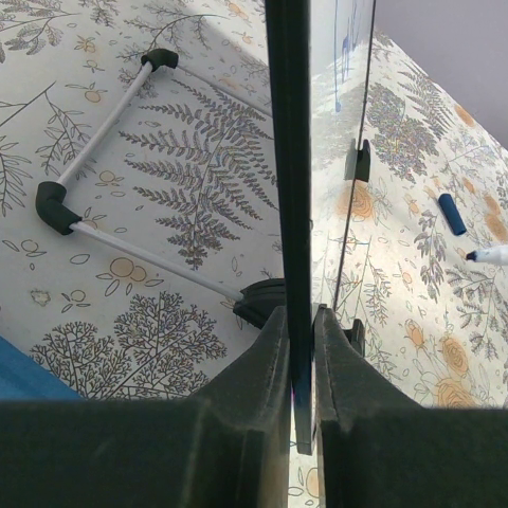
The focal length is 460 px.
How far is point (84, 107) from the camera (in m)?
0.243
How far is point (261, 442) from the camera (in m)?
0.045
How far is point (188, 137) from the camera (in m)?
0.279
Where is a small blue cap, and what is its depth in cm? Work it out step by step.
Location: (453, 214)
Endpoints: (441, 194), (462, 234)
Size in the image = √((462 - 441)² + (234 - 194)²) = 45 px
Physical size ≈ 4.5 cm
Distance = focal length × physical size / size in the image = 460 × 4.5 / 45 = 46.0 cm
